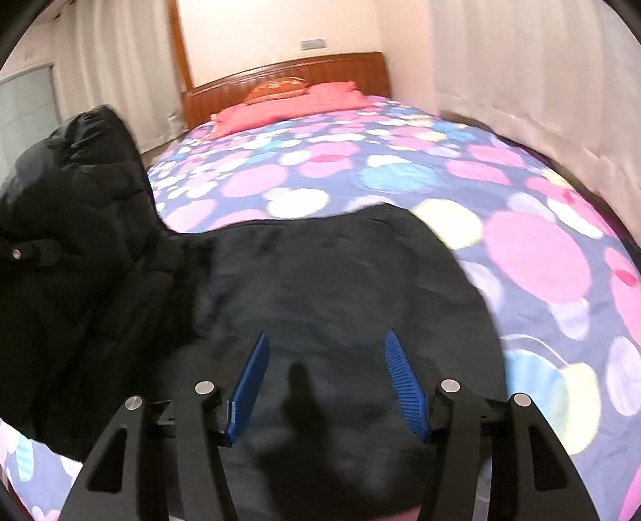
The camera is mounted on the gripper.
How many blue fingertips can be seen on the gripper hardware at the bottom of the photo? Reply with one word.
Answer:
Two
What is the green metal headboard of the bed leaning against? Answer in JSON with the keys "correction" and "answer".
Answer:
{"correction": "The headboard is not green metal; it is brown and looks wooden.", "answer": "It stands by a pale wall."}
Could you tell me how far apart the point at (241, 164) and the black jacket at pixel (324, 285) really are? Answer in a sentence.
Answer:
It comes to 23.4 inches.
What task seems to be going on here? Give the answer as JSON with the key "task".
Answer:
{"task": "handling or folding a black garment laid on a bed"}
